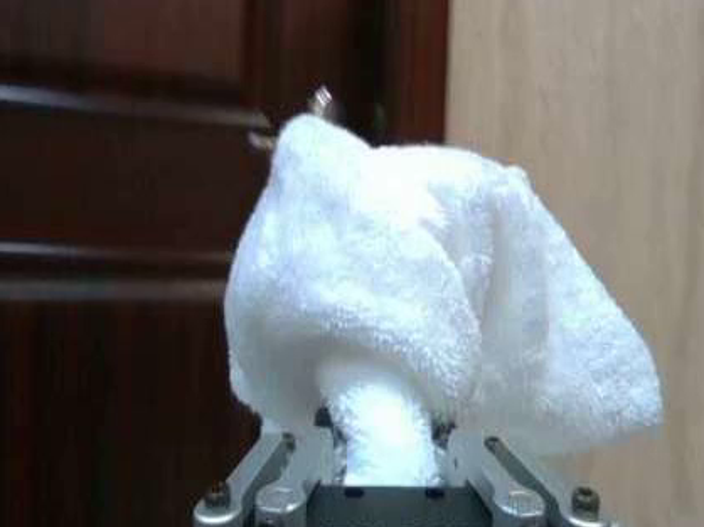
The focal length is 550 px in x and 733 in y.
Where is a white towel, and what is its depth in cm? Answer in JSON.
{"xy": [408, 292], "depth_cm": 19.0}
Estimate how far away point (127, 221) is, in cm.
69.9
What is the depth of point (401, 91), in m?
0.671
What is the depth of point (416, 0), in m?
0.664
